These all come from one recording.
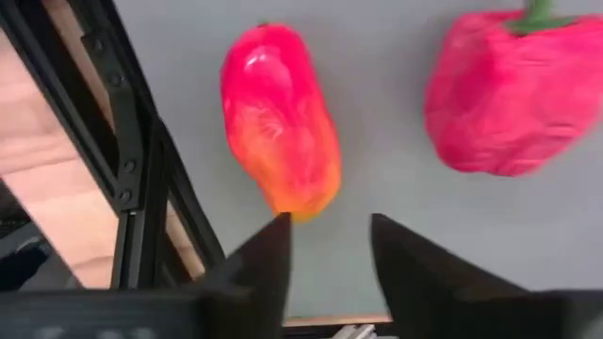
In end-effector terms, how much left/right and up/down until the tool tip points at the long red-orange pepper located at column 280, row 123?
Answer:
Left: 0.8 inches and up: 1.1 inches
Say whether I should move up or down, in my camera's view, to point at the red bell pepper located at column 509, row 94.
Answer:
Up
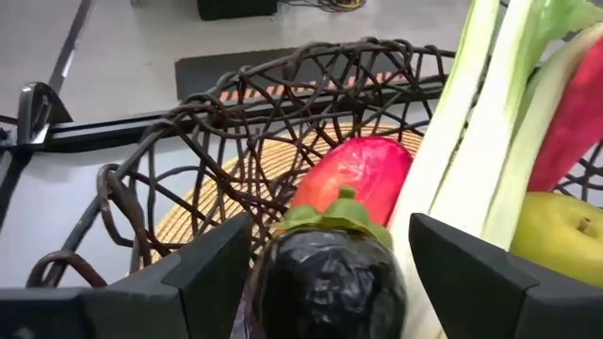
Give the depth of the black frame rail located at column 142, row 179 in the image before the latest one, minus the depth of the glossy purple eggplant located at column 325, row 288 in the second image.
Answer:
3.3 inches
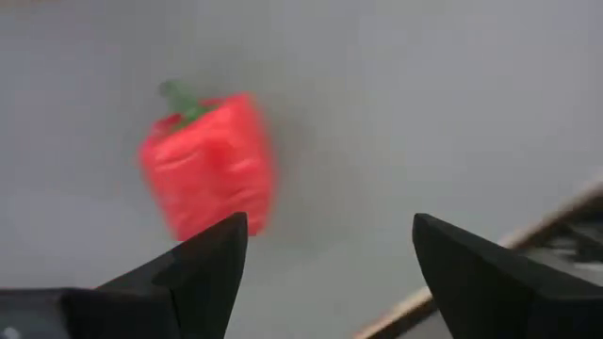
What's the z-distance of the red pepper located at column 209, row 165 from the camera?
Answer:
Roughly 5.6 inches
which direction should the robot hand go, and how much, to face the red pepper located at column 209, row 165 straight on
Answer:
Left: 2.1 inches and up: 0.4 inches
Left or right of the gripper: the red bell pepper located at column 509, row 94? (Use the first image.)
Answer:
Right
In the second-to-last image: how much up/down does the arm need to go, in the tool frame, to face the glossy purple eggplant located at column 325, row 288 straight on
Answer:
Down: 0.6 inches
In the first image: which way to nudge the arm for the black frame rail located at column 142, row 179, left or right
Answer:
Left
